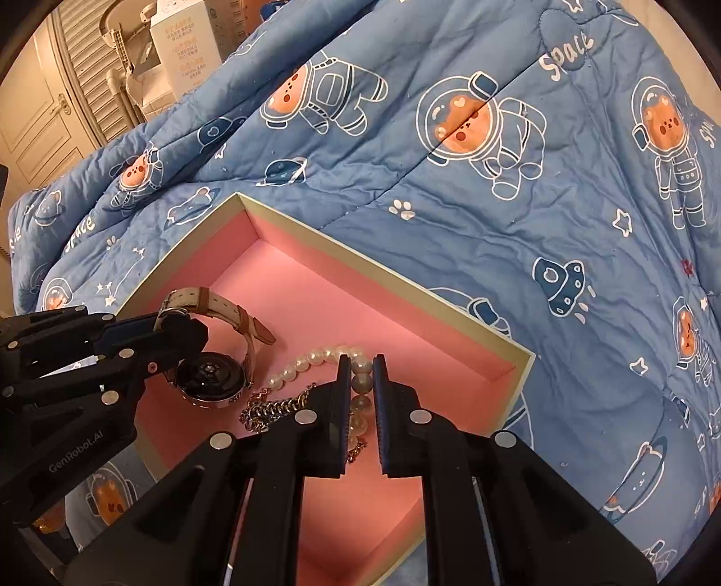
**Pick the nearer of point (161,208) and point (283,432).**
point (283,432)

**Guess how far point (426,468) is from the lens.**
63 mm

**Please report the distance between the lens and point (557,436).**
113 mm

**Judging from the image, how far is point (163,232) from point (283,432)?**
247 mm

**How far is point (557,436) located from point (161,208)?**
393 mm

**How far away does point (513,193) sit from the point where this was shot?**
175 mm

